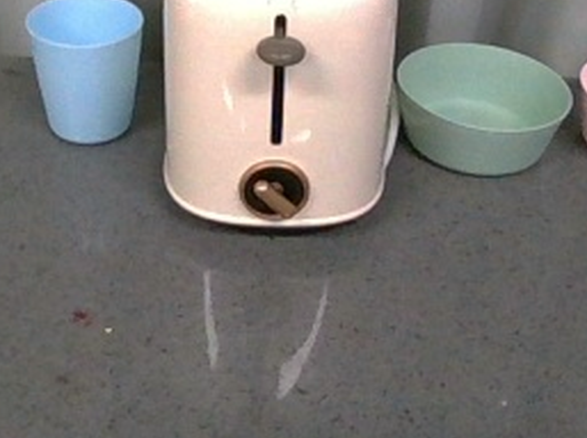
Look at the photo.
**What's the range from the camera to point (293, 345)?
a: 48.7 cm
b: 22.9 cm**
a

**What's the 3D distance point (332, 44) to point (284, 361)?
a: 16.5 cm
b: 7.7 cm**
a

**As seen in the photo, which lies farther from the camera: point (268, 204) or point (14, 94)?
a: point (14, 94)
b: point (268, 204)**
a

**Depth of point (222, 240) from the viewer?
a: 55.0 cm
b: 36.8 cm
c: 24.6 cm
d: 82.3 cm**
a

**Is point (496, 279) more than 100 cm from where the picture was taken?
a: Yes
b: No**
b

